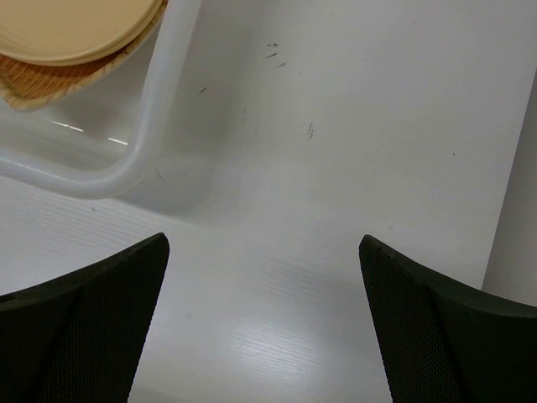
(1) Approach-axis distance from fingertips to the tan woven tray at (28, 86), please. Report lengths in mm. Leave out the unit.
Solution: 161
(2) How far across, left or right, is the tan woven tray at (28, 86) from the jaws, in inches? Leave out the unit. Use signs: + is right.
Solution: -7.8
